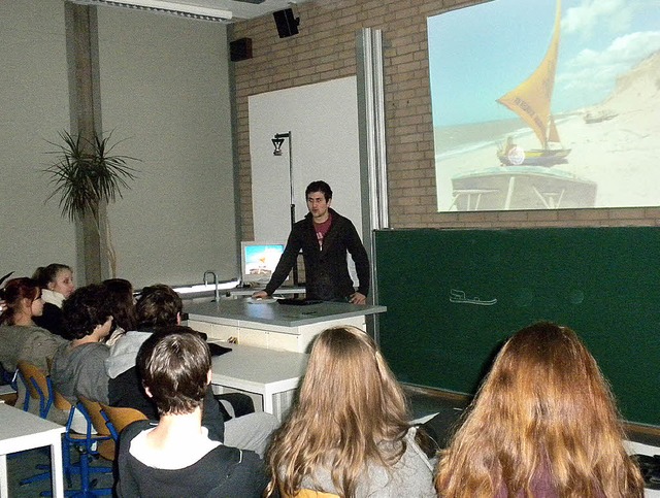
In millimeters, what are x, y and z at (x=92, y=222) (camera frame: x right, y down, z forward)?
(-2218, -250, 7422)

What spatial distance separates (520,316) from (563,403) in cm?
384

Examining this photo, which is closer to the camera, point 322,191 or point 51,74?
point 322,191

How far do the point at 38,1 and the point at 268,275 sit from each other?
321cm

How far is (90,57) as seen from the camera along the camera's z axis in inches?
297

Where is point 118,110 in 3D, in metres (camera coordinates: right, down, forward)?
(-2.05, -1.34, 7.70)

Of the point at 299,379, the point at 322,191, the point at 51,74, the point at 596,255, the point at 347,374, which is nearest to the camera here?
the point at 347,374

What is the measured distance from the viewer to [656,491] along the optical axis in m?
2.16

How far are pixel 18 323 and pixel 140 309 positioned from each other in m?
1.22

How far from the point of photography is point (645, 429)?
4.84 metres

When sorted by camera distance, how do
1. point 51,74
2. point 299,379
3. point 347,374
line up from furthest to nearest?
point 51,74 → point 299,379 → point 347,374

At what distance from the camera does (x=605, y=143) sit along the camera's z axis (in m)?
5.38

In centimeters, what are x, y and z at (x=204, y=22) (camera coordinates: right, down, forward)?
(-132, -239, 838)

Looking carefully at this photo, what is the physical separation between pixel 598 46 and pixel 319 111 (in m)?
3.01

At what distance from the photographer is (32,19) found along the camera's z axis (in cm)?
709

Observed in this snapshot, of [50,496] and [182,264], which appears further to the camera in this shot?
[182,264]

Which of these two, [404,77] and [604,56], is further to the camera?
[404,77]

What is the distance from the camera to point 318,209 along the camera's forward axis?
585 centimetres

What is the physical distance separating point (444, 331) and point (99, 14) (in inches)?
177

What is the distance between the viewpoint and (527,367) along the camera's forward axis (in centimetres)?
164

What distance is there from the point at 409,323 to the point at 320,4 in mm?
3362

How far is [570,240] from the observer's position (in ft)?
16.5

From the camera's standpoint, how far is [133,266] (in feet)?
25.5
